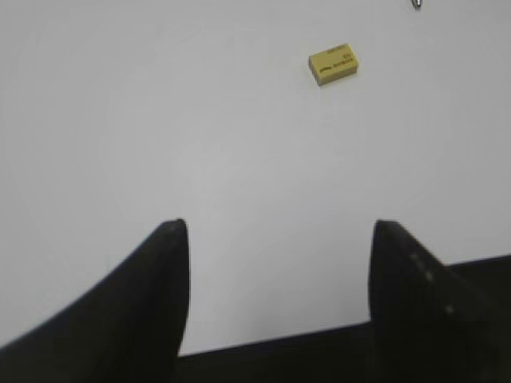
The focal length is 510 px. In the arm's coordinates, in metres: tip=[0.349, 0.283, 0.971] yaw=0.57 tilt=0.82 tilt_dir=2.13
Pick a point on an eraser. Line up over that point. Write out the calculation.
Eraser: pixel (334, 65)
Going straight down, the gripper lands at: (268, 330)
Error right in the picture ~ 0.046 m
Error up in the picture ~ 0.178 m
Picture right, in the arm's axes = (cos(yaw), sin(yaw)) = (cos(0.57), sin(0.57)) = (0.842, 0.540)
Picture up, in the arm's axes = (-sin(yaw), cos(yaw)) = (-0.540, 0.842)
Move = error right * picture right + error up * picture up = 0.046 * (0.842, 0.540) + 0.178 * (-0.540, 0.842) = (-0.057, 0.175) m
Goal = tip + move = (0.349, 0.283) + (-0.057, 0.175) = (0.292, 0.458) m
Length of the move = sqrt((-0.057)**2 + 0.175**2) = 0.184 m
Lined up already (within 0.02 m)? 0.184 >= 0.02, so no
